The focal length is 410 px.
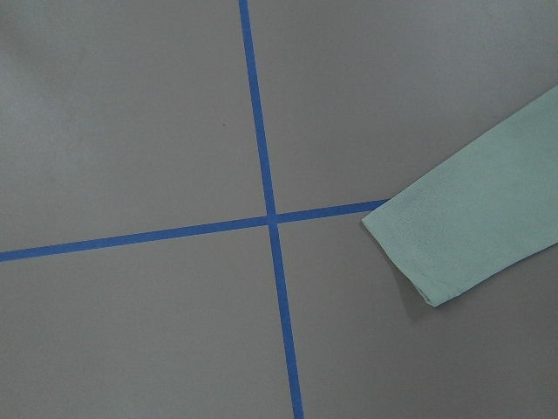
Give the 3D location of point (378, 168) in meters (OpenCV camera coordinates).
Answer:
(0.108, -0.048, 0.440)

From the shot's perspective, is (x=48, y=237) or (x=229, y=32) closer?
(x=48, y=237)

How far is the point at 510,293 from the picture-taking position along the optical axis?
416mm

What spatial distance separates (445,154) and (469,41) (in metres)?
0.137

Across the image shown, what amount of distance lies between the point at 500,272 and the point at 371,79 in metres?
0.248

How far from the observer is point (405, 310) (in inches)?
16.42

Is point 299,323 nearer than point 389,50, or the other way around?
point 299,323

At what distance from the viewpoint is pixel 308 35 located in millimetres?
465

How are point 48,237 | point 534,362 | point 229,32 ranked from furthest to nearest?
point 229,32 > point 48,237 > point 534,362

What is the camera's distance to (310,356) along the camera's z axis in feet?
1.355

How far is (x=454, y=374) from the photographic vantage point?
0.406m

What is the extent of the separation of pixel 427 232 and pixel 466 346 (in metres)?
0.121

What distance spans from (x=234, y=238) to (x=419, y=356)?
22.5 centimetres

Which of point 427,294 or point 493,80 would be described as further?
point 493,80

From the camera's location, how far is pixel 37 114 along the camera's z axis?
461mm

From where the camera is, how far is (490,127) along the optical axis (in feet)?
1.456

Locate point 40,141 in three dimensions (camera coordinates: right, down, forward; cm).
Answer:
(-26.9, -7.9, 45.6)

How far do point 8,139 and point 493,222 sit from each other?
1.777ft

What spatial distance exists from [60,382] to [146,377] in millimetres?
90

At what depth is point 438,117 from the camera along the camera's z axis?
0.446m

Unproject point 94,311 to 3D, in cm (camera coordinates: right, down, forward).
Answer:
(-19.5, 10.4, 42.7)

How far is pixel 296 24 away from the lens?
1.533ft

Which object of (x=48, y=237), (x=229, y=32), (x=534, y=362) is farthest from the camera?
(x=229, y=32)
